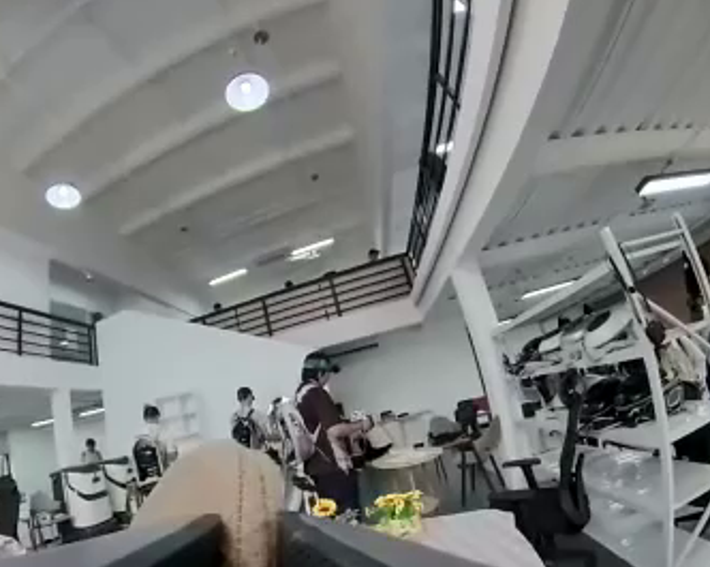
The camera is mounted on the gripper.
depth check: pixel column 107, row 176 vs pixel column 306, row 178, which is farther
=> pixel column 306, row 178
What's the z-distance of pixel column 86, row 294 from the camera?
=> 6.01 m
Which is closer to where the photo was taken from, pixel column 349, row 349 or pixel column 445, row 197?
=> pixel column 445, row 197
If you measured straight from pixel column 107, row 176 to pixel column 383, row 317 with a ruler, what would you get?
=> 5.76 m
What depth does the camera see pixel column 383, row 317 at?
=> 5.92 m
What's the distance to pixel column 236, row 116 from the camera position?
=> 5.23 m
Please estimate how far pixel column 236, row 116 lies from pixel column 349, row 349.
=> 4.81 m
